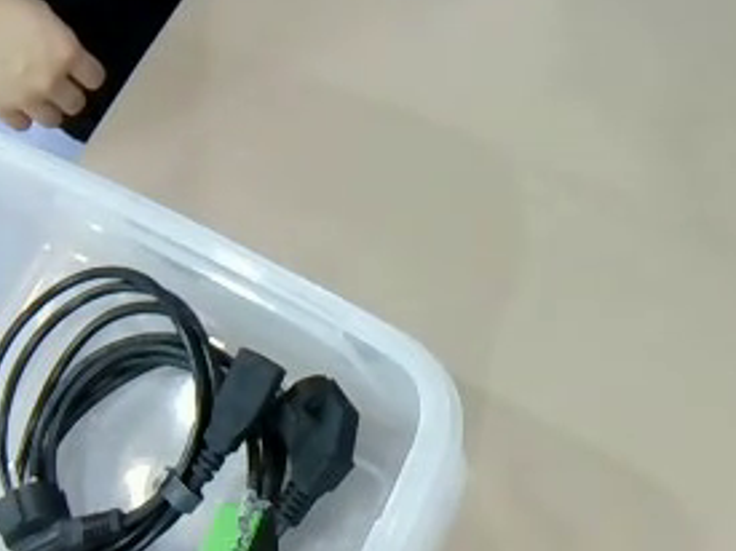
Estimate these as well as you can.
i need the depth for point (108, 167)
(Unit: m)
Answer: 0.583 m.
Please give distance of point (309, 370) from point (17, 204). (Unit: m)
Answer: 0.189 m.
Which of point (17, 204) and point (97, 65) is the camera farther from?
Answer: Point (97, 65).
Range to point (659, 153) in m?
Answer: 0.465 m.
Depth reading at point (394, 338) in m?
Answer: 0.351 m.
Looking at this photo, what's the depth of point (343, 132) in m?
Answer: 0.532 m.
Give me the range from the camera to point (309, 370). (Unit: m)
Answer: 0.458 m.
